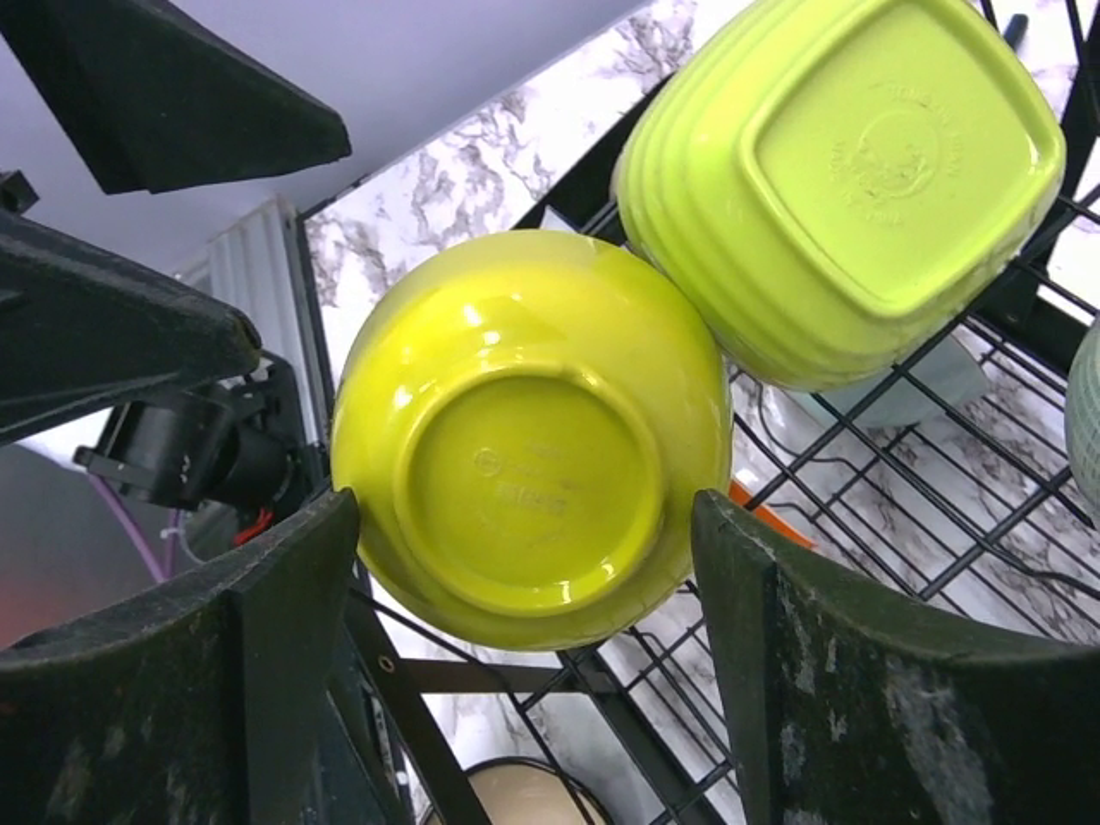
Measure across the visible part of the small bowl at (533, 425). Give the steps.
Physical span ≈ 9.4 cm
Edge pixels: (447, 630), (612, 246)
Span in pixels = √((612 - 447)² + (630 - 246)²) = 418 px
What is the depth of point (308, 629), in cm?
11.1
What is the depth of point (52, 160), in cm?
56.1
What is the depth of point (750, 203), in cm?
14.5
